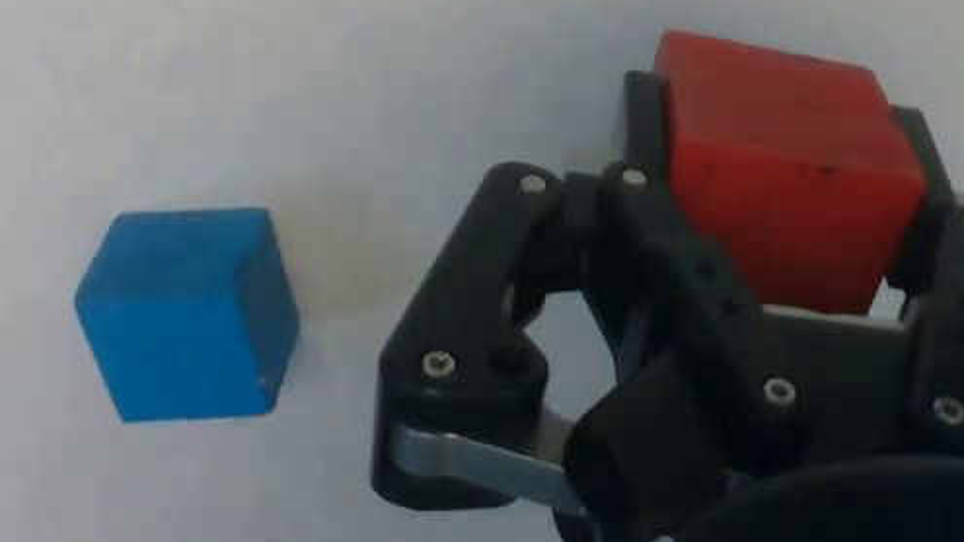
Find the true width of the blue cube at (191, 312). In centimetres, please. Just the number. 7.3
